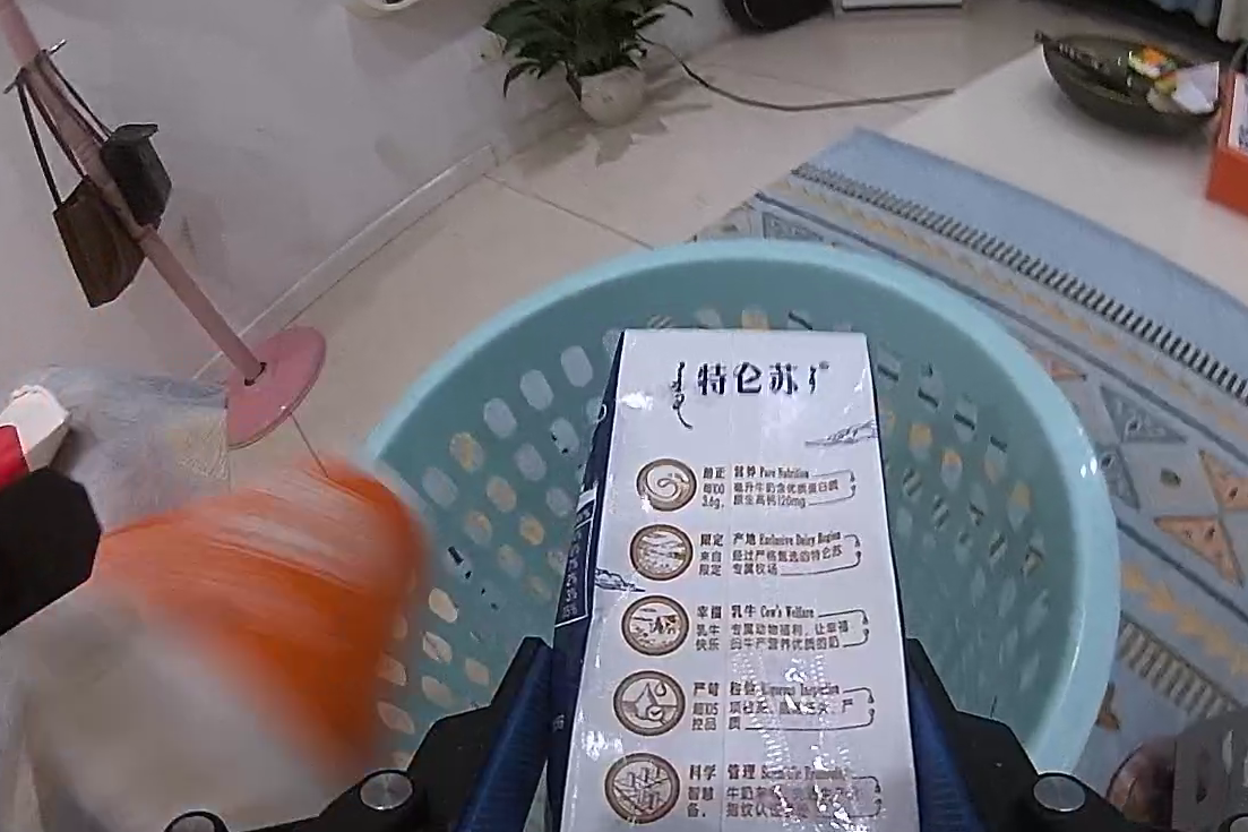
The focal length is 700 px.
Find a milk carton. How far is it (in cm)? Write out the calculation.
Pixel: (733, 660)
Edge pixels: (579, 669), (904, 676)
Size in pixels = √((904 − 579)² + (676 − 669)²) = 325 px
True size ≈ 5.3 cm
Depth = focal length × true size / size in pixels = 700 × 5.3 / 325 = 11.4 cm
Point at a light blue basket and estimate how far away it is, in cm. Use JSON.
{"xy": [1044, 456], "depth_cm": 19.8}
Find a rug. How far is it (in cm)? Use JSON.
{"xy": [1237, 434], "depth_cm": 45.5}
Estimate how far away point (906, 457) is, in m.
0.294
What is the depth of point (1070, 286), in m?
0.571
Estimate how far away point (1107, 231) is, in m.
0.607
